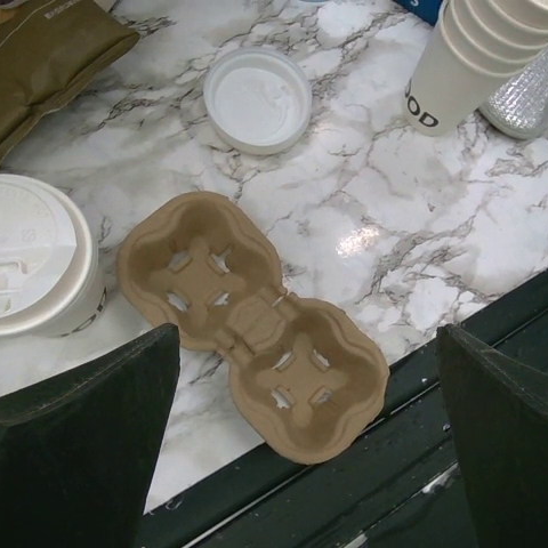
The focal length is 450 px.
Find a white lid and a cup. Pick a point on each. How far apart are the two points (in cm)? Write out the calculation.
White lid: at (257, 91), depth ≈ 39.4 cm
Cup: at (31, 276), depth ≈ 22.7 cm
Difference in the image plane ≈ 18.8 cm
Depth difference = 39.4 - 22.7 = 16.7 cm
Straight-line distance = sqrt(difference in the image plane^2 + depth difference^2) = sqrt(18.8^2 + 16.7^2) = 25.1 cm
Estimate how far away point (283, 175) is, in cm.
40.7
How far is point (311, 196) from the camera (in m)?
0.41
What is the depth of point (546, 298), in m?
0.45
